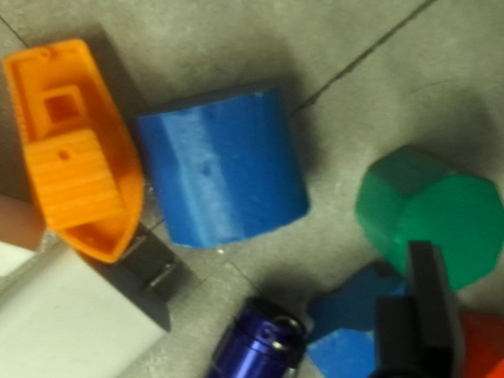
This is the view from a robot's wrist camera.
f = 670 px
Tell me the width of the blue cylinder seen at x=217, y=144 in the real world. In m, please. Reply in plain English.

Measured across, the blue cylinder seen at x=217, y=144 comes to 0.041 meters.

